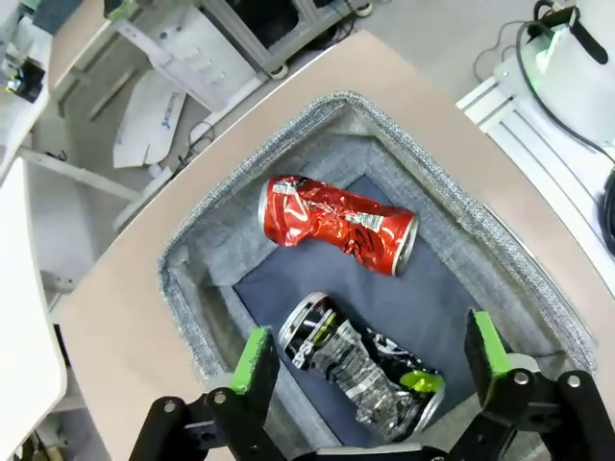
Prompt: the depth at the glossy red can at 338,222 in millimeters?
Response: Looks like 260 mm.

Prompt: Tell me the distance from the camera to the basket at 568,330. (Unit: millimeters)
Response: It's 159 mm away.

Prompt: What is the distance between the camera and the spot at 511,251 in millimeters?
Response: It's 179 mm away.

Prompt: The spot at 46,436 vs the spot at 560,349: is the first one farther from the camera?
Response: Yes.

Prompt: Tell me which of the spot at 236,113 and the spot at 596,116 is more distant from the lens.
Response: I think the spot at 236,113.

Prompt: Compute the norm of the vector from the spot at 275,37 to the spot at 410,88. (Unit: millimeters)
Response: Straight line: 1178 mm.

